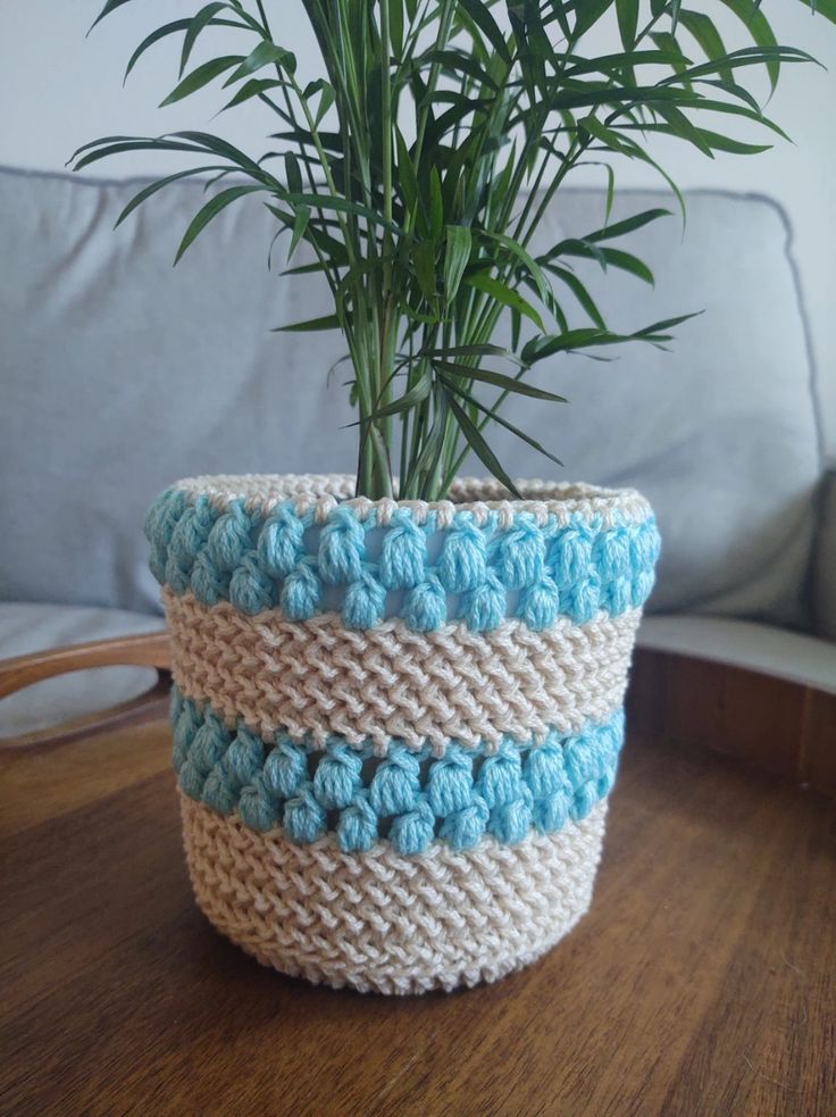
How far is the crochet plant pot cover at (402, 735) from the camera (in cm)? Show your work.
Opposite edges: (350, 475), (350, 989)
True span ≈ 20.7 cm
Apparent span = 989 - 475 = 514 px
Focal length ≈ 850 px
Distance from the camera = focal length · true span / apparent span = 850 · 20.7 / 514 = 34.2 cm
